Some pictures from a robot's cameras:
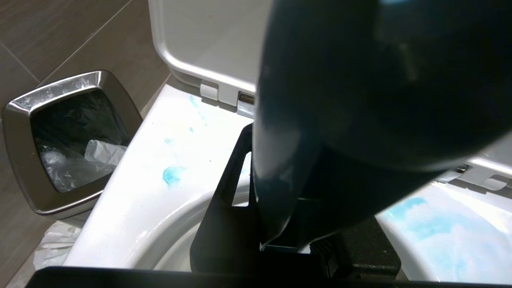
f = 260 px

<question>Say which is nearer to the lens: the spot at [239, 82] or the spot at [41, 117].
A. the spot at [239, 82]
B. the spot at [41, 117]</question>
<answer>A</answer>
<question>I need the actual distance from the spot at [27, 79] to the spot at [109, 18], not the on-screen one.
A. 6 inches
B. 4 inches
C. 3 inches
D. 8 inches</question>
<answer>D</answer>
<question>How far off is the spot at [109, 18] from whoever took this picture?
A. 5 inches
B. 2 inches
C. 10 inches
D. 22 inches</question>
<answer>D</answer>
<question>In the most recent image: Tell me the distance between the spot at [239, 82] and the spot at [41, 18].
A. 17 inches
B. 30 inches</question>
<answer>A</answer>
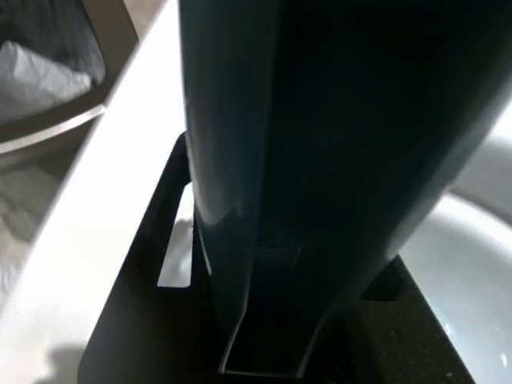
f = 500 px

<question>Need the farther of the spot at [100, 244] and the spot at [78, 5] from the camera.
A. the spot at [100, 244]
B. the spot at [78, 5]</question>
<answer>B</answer>
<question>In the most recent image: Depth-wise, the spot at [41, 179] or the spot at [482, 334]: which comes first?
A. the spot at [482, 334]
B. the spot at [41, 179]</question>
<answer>A</answer>
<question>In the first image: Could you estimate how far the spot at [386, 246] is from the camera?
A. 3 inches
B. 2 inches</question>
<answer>A</answer>
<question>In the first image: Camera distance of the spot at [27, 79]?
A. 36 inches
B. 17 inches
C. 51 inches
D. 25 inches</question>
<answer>B</answer>
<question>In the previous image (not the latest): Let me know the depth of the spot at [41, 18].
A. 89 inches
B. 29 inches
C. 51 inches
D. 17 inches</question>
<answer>D</answer>
